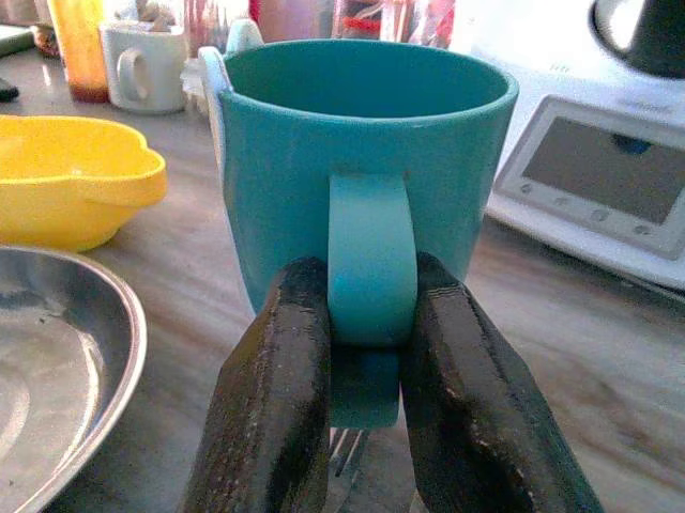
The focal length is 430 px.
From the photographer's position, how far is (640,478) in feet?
0.555

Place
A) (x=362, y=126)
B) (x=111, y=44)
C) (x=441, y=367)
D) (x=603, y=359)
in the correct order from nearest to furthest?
(x=441, y=367) < (x=362, y=126) < (x=603, y=359) < (x=111, y=44)

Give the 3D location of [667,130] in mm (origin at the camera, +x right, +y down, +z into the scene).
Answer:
(202, -75, 267)

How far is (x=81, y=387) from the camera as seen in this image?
0.168 meters

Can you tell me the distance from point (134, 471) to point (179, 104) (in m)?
0.436

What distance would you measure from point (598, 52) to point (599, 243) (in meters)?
0.142

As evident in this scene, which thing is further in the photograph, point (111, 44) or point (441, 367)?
point (111, 44)

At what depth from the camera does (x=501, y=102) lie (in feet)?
0.317

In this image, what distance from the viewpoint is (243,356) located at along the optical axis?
6.4 cm

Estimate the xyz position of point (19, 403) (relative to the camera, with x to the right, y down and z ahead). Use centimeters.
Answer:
(-11.9, 5.7, 16.0)

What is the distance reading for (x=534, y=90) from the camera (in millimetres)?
314

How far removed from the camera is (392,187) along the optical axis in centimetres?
8.5

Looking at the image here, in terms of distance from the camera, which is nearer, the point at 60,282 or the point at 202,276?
the point at 60,282

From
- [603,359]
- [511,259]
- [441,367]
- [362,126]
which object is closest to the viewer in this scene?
[441,367]

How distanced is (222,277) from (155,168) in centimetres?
7.7

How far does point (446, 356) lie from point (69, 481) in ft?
0.385

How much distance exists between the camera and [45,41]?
0.671 meters

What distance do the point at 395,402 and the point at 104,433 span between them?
9.9 centimetres

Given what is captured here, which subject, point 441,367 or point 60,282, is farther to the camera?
point 60,282

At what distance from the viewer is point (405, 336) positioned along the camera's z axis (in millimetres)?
73

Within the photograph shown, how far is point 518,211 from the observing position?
0.296 metres

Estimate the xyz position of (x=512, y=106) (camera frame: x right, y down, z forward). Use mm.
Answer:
(41, -34, 102)

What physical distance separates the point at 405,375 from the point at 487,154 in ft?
0.181
